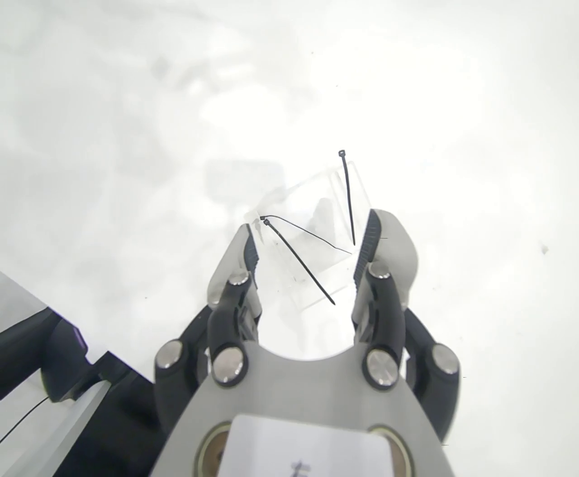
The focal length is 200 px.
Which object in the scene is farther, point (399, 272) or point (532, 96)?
point (532, 96)

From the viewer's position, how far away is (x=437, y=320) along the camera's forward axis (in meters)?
0.23

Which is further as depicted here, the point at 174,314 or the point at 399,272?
the point at 174,314

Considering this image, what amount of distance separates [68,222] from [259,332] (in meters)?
0.20

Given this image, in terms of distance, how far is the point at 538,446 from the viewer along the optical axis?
0.887ft

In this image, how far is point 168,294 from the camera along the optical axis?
7.54 inches

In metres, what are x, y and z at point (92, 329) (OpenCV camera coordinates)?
(-0.199, 0.099, 0.187)

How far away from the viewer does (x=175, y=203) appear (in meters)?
0.18

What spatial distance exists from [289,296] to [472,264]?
0.20 m

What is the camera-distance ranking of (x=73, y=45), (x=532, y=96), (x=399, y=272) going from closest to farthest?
(x=399, y=272), (x=73, y=45), (x=532, y=96)

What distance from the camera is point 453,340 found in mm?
231

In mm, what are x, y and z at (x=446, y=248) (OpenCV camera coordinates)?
(149, 27, 214)

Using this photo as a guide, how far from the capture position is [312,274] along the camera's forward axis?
20.4cm

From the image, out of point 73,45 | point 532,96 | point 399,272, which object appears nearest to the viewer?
point 399,272

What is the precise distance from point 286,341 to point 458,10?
355 millimetres

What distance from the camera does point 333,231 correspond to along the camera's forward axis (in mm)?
200

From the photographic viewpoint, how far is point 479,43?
18.6cm

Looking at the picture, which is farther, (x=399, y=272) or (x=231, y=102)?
(x=231, y=102)

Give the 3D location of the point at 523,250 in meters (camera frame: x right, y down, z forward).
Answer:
(0.238, 0.030, 0.222)

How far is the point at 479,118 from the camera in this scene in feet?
0.65

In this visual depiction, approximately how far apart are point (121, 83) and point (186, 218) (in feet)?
0.39

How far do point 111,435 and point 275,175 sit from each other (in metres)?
0.54

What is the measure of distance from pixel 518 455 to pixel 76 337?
894mm
